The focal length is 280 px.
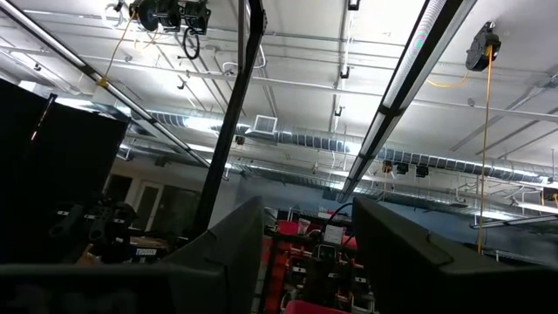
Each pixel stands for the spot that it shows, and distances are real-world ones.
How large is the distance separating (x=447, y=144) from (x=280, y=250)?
279.0cm

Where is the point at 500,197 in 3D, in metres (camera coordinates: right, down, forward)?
(3.624, 0.652, 4.611)

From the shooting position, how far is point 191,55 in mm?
3231

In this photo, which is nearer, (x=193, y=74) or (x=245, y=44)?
(x=245, y=44)

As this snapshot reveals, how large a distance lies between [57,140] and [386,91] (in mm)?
2312

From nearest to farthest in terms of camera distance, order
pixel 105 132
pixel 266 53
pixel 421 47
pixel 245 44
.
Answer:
pixel 245 44, pixel 421 47, pixel 105 132, pixel 266 53

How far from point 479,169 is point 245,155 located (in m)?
3.68

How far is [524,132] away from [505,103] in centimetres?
71.0

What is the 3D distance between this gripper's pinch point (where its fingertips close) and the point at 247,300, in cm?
4.3

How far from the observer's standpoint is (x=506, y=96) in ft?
9.10

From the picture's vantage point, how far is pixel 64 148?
1888 millimetres

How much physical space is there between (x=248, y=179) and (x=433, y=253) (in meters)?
5.55

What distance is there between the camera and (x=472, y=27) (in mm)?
2166

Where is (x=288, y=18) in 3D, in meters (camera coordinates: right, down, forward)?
(0.069, -1.233, 2.489)

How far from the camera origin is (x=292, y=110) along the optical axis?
3838 millimetres

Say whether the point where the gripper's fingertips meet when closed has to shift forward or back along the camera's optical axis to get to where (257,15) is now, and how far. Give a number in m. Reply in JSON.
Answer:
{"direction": "forward", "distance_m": 0.821}

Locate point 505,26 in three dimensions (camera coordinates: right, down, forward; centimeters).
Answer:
(168.1, -98.2, 209.0)

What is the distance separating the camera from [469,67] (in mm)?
2231

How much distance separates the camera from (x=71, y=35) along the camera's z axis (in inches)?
132.75

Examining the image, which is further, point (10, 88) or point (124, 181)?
point (124, 181)

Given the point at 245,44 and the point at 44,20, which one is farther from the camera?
the point at 44,20

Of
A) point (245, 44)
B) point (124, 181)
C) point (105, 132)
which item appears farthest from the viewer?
point (124, 181)

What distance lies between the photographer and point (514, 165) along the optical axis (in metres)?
3.58

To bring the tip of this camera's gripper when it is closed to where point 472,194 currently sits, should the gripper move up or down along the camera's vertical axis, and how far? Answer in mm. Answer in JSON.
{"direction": "down", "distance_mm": 605}

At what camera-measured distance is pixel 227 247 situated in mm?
65

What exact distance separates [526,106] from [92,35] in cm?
480.0

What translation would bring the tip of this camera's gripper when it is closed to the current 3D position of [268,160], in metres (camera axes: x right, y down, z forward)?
(-0.226, 0.020, 5.264)
